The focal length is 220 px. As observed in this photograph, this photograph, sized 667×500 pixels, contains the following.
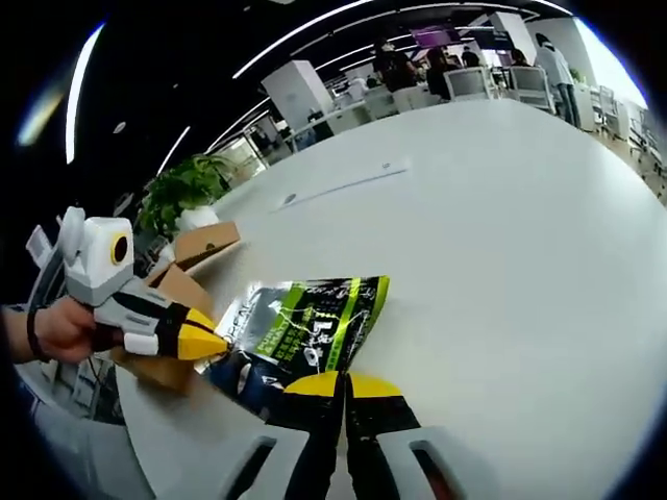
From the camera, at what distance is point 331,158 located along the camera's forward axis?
0.544 m

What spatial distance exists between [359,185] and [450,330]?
0.274 m

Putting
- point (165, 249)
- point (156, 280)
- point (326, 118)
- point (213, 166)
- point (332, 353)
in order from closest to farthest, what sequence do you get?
point (332, 353) < point (156, 280) < point (213, 166) < point (165, 249) < point (326, 118)

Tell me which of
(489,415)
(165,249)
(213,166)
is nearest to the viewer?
(489,415)

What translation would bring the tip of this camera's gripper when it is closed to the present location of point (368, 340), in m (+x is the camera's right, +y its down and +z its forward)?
(0.007, -0.006, 0.019)

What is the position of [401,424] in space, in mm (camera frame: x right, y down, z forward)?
(21, 55, 62)

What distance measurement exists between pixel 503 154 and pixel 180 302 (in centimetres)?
49.1

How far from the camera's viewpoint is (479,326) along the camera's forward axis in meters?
0.115

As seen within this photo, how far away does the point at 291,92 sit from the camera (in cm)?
376.8

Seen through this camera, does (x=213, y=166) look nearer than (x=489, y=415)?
No

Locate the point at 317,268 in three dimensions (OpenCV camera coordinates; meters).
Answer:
(-0.027, 0.000, 0.233)

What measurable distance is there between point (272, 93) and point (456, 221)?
18.777 feet

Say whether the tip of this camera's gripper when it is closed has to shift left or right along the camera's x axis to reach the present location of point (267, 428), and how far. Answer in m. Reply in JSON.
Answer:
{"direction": "left", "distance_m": 0.036}

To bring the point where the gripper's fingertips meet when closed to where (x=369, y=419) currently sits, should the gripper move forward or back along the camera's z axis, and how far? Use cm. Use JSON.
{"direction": "back", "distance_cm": 6.2}

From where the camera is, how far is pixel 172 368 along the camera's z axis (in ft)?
0.606

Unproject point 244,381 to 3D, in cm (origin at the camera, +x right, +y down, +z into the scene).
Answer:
(-7.5, 8.6, 14.0)

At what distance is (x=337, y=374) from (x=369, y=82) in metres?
6.554

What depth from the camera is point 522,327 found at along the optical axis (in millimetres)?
98

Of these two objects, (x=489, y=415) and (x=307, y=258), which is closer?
(x=489, y=415)

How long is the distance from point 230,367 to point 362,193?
0.276 metres

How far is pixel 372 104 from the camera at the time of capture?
2.312 m

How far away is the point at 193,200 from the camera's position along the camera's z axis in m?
0.554

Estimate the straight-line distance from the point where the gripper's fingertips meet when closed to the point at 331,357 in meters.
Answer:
0.018

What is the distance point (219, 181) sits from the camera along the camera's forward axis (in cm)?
60.8

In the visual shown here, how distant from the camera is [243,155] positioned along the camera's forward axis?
506.9 centimetres

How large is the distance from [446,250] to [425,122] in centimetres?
50.7

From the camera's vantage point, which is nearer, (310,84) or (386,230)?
(386,230)
